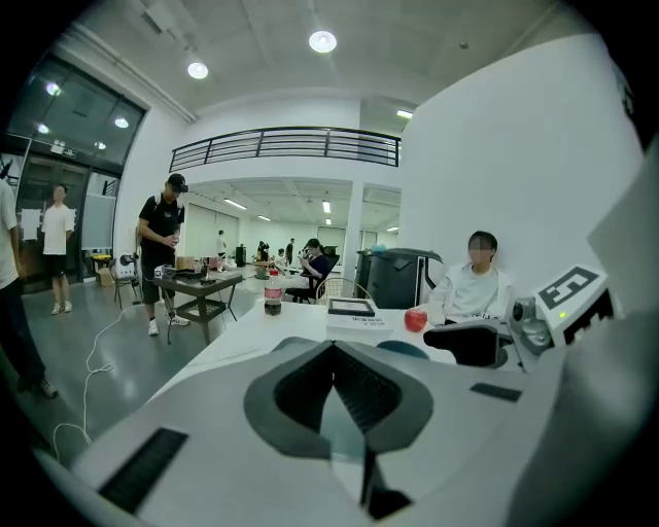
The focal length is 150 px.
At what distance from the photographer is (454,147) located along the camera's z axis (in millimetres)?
1177

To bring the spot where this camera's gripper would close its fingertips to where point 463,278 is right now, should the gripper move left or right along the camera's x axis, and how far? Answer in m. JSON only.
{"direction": "right", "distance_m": 0.961}

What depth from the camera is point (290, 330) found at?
43.5 centimetres

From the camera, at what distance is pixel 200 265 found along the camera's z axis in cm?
123.5

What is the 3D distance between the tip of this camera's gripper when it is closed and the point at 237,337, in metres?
0.385

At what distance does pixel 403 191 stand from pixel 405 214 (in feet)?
1.683

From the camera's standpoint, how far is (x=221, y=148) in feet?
9.179

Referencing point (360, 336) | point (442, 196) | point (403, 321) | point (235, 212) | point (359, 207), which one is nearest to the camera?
point (360, 336)

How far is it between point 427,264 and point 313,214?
4.331 meters

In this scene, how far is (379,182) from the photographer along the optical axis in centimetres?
266.2

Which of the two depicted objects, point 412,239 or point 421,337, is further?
point 412,239

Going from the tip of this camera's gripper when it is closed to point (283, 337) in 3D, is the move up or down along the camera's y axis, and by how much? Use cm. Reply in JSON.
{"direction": "down", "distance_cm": 14.6}

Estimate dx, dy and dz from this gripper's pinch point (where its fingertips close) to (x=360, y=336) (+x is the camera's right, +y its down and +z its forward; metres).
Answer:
(0.076, 0.139, 0.284)

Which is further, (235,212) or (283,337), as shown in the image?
(235,212)

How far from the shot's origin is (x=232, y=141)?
2.775 metres

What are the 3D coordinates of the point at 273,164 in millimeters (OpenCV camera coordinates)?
(-1131, -2024, 2693)

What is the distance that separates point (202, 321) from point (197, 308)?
39.2 cm

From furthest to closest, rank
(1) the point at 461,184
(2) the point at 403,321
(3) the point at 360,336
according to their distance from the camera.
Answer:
1. (1) the point at 461,184
2. (2) the point at 403,321
3. (3) the point at 360,336

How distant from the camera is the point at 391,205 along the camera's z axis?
149.56 inches

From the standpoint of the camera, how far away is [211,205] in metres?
4.491

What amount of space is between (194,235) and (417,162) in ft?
21.034

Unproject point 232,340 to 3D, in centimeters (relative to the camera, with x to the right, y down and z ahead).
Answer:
(-25.5, 19.7, 34.3)

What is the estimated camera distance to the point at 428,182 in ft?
5.713

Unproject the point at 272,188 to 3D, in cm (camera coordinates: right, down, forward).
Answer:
(-143.6, -190.5, 352.3)

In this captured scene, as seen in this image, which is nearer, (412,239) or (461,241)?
(461,241)

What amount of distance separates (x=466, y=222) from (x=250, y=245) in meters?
6.243

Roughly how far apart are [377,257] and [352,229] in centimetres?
154.3
